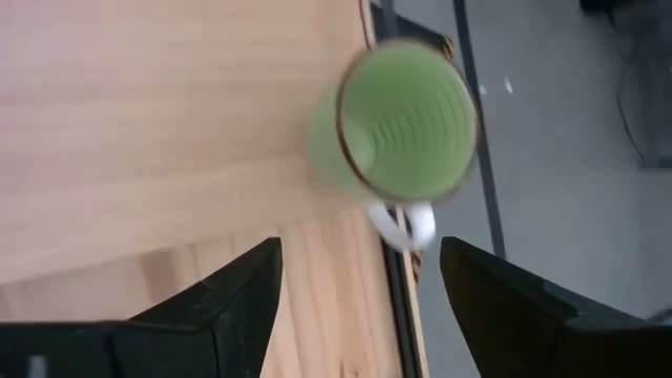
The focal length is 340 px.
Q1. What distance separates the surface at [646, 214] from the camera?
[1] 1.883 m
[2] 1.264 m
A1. 1

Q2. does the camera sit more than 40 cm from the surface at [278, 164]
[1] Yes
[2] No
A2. 2

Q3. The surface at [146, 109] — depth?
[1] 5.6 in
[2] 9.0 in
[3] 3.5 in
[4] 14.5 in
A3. 2

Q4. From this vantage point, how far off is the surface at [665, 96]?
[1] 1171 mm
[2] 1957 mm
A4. 2

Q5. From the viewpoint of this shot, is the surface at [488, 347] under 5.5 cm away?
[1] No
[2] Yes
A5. 1

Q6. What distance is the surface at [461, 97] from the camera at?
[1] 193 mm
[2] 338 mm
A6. 1

